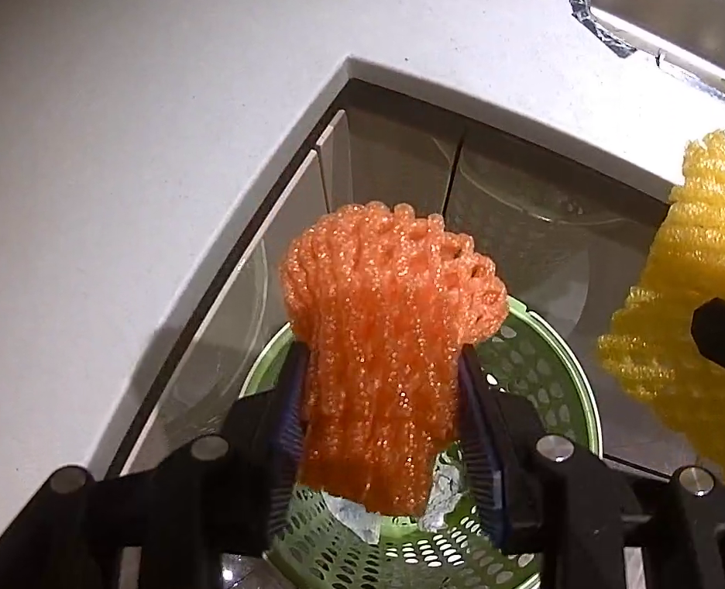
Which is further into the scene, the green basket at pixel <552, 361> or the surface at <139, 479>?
green basket at pixel <552, 361>
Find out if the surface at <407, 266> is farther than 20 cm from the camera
No.
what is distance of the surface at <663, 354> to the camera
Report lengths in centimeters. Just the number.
11.6
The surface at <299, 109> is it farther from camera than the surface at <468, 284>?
Yes.
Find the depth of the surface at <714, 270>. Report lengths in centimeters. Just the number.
10.0
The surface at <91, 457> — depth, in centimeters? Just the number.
16.9
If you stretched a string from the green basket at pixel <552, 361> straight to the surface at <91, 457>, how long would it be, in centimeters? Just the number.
31.4
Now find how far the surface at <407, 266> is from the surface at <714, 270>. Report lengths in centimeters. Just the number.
8.2
